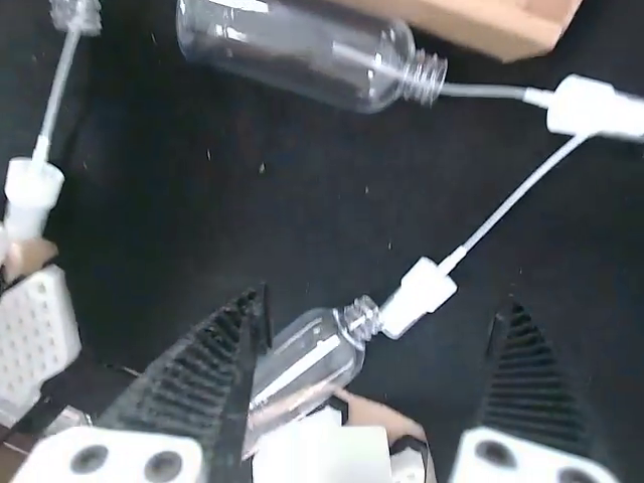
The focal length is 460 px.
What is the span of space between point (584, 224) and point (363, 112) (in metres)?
0.12

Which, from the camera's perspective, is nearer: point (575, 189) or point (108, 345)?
point (575, 189)

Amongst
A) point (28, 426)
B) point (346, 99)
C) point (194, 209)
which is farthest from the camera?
point (28, 426)

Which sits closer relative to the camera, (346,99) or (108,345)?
(346,99)

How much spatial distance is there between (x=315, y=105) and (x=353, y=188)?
46 millimetres

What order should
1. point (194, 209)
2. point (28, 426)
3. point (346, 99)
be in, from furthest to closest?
point (28, 426) > point (194, 209) > point (346, 99)

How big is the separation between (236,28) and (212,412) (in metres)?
0.16

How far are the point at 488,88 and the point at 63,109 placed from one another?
0.21 m

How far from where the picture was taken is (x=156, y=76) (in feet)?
0.75

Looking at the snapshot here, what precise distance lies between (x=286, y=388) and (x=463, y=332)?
0.10 metres

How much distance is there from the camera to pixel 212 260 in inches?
9.88

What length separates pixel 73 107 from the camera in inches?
9.34

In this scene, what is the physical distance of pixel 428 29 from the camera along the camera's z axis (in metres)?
0.20

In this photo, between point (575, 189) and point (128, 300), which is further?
point (128, 300)

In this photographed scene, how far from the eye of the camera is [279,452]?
0.26m

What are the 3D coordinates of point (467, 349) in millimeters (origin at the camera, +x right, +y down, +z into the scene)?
(84, 62, 252)

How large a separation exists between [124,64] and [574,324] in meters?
0.27

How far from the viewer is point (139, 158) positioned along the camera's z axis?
0.788ft

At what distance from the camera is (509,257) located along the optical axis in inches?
9.31

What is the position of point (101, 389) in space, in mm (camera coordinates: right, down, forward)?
(-131, 93, 279)

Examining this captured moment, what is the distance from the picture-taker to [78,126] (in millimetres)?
239

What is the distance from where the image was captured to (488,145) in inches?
8.80

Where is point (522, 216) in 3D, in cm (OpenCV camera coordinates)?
(10.4, -1.0, 23.1)
